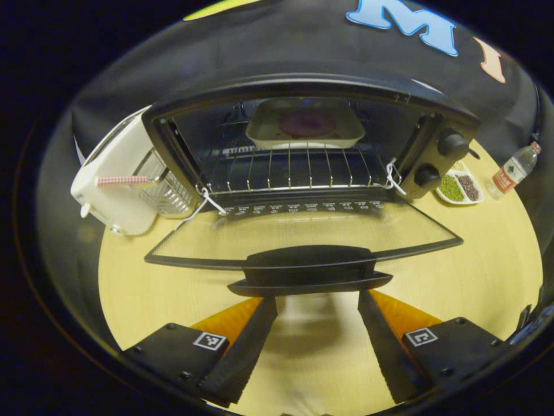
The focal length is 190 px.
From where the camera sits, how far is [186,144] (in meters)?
0.160

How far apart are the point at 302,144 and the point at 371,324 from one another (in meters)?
0.231

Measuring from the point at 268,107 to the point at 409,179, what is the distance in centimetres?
26.6

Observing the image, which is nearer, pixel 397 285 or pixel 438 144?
pixel 438 144

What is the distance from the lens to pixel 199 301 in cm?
19.4

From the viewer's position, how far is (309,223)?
0.755ft

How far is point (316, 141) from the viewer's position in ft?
0.724

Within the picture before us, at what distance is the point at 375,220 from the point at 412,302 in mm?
136

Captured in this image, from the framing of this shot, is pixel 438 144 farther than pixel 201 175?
No

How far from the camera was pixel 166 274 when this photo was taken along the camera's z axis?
8.73 inches

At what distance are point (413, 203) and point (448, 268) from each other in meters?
0.132

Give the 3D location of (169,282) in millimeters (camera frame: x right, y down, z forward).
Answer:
(-161, 117, 214)

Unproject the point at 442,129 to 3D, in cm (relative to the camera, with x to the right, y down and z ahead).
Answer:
(14.3, -8.4, 10.0)

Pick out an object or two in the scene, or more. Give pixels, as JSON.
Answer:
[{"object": "door handle", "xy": [312, 272]}, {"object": "water bottle", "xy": [511, 170]}, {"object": "black electric oven", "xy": [312, 92]}, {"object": "wire basket", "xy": [170, 196]}, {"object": "pale tray", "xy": [306, 124]}, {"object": "wire rack", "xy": [300, 170]}]

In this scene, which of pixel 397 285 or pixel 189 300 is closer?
pixel 397 285

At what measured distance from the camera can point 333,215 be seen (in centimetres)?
23.2

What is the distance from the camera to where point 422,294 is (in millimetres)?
151

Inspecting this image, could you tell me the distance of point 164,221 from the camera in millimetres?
289
